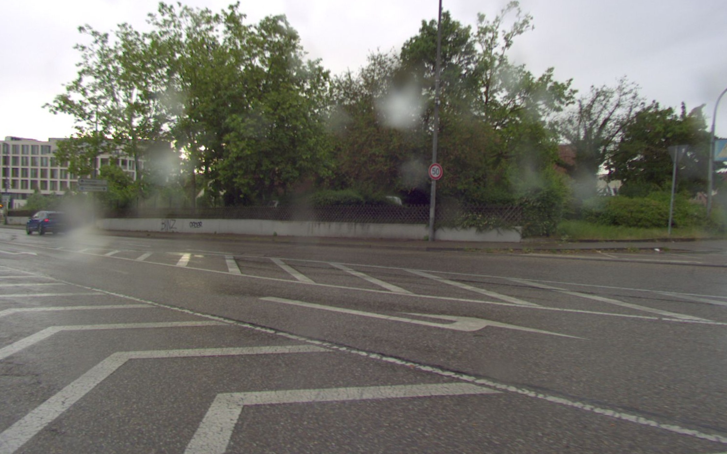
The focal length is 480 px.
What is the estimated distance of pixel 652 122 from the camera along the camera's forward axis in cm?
2355

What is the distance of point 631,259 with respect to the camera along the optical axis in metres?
12.0

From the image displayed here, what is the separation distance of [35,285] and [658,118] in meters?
27.8

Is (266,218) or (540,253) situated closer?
(540,253)

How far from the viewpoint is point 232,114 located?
86.2 feet

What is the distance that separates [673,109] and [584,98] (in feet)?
20.6

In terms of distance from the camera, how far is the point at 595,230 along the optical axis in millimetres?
16862

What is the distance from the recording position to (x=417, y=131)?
19836 mm

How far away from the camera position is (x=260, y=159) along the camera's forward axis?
81.1 feet

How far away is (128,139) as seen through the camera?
3207 centimetres

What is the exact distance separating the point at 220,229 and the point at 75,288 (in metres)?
18.3

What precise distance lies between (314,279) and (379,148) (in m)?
9.94

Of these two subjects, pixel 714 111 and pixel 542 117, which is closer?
pixel 714 111

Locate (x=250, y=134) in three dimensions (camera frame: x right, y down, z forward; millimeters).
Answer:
(-5726, -4547, 24267)

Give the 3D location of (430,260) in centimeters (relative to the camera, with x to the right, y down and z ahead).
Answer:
(183, 88, 1336)

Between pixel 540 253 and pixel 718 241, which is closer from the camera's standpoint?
pixel 540 253

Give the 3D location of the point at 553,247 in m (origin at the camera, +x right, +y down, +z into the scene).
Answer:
(5.76, 0.61, 14.91)

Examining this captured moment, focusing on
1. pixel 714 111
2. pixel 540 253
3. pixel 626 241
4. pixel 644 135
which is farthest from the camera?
pixel 644 135

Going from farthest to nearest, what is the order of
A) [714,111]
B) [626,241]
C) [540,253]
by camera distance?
[714,111] > [626,241] > [540,253]

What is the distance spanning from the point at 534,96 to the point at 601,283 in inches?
657

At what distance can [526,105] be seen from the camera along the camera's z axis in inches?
996

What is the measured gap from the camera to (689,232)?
1728cm

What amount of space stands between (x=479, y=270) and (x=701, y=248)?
8444 millimetres
